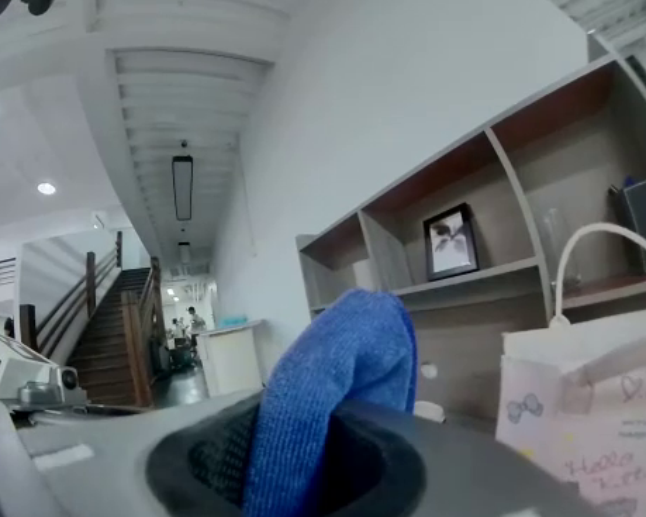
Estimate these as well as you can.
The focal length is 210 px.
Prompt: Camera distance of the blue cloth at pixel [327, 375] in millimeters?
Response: 70 mm

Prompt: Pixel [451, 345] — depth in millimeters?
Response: 463 mm

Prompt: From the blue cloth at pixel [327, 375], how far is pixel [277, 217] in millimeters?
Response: 1314 mm

